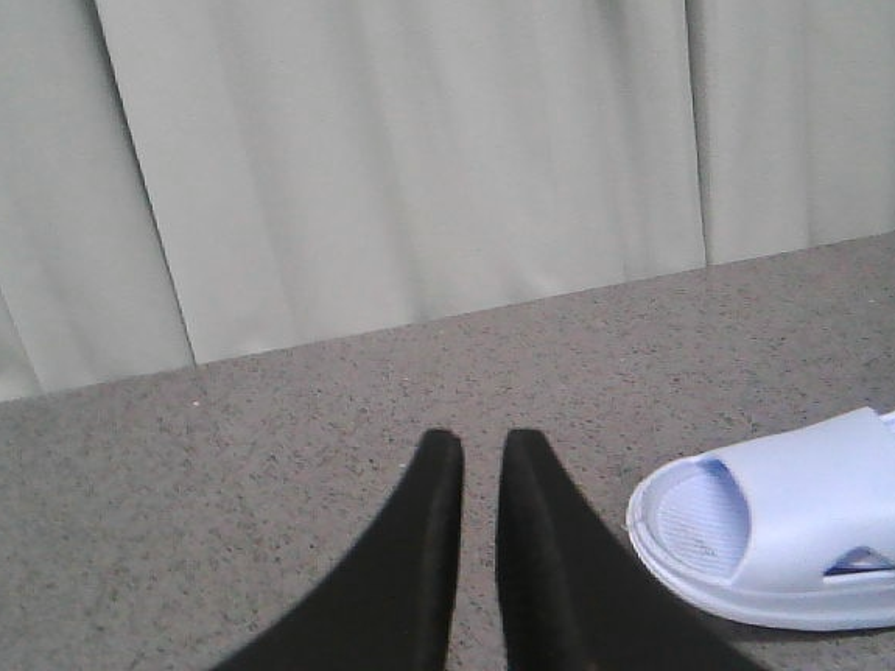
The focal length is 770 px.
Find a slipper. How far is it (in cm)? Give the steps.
Location: (836, 523)
Opposite edges: (800, 430), (877, 626)
Span in the image = sqrt((877 - 800)**2 + (626 - 430)**2) = 211 px
Actual span ~ 8.8 cm
Depth = focal length * actual span / span in the image = 770 * 8.8 / 211 = 32.1 cm
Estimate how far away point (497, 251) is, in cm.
62.8
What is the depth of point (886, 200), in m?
0.68
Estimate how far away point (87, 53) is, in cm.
52.3
